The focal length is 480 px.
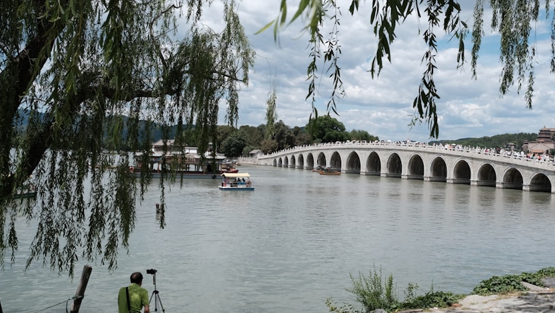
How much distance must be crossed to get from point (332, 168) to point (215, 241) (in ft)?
183

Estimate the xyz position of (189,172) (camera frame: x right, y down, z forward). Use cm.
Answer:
(-811, 147, 4511)

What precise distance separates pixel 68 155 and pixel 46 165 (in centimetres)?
60

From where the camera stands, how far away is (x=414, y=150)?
53603 millimetres

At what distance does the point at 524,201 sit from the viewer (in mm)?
30791

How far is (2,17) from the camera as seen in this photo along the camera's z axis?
187 inches

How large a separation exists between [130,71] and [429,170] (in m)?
51.9

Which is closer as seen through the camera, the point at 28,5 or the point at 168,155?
the point at 28,5

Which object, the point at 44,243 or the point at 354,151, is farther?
the point at 354,151

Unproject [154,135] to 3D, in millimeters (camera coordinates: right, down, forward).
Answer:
(-1580, -276, 6308)

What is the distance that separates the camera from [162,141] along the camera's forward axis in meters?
6.22

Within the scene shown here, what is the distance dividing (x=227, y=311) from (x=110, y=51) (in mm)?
7692

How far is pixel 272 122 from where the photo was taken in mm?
6316

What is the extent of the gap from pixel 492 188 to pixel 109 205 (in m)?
42.2

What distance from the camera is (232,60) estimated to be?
6154 millimetres

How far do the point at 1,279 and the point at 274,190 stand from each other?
86.8 feet

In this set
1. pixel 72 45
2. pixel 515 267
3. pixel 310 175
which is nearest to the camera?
pixel 72 45

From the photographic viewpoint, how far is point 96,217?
242 inches

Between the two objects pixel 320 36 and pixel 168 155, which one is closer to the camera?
pixel 320 36

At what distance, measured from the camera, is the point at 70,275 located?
649 centimetres

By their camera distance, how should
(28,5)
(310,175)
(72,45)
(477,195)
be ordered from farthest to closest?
(310,175), (477,195), (28,5), (72,45)

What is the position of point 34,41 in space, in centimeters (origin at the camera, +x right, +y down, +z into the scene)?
(-231, -109, 468)

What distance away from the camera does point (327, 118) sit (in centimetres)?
357
